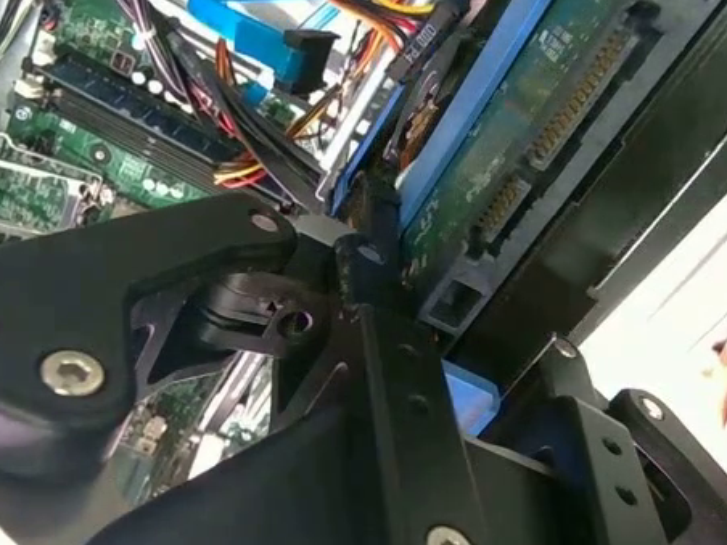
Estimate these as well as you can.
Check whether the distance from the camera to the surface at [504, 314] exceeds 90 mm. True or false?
true
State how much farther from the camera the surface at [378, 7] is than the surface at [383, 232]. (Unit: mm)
roughly 42 mm
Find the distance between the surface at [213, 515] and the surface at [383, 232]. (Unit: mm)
roughly 78 mm
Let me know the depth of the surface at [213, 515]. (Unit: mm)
roughly 63 mm
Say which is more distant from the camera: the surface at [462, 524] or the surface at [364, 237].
the surface at [364, 237]
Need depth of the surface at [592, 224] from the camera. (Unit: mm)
roughly 107 mm
